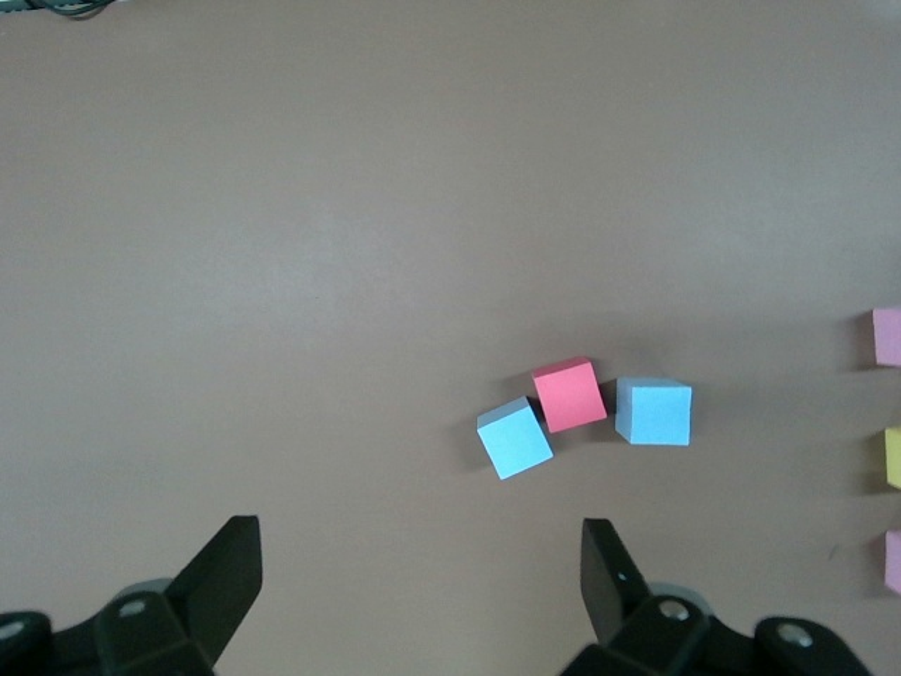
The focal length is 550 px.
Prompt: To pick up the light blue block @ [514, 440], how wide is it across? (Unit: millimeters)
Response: I'd put it at 60 mm.

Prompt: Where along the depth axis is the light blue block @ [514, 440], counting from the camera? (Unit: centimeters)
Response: Close to 56.4 cm.

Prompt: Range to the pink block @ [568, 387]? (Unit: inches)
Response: I'd say 21.9 in.

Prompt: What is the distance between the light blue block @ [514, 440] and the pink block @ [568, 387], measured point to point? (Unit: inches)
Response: Roughly 3.0 in in a straight line.

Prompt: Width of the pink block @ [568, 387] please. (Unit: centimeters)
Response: roughly 5.8 cm

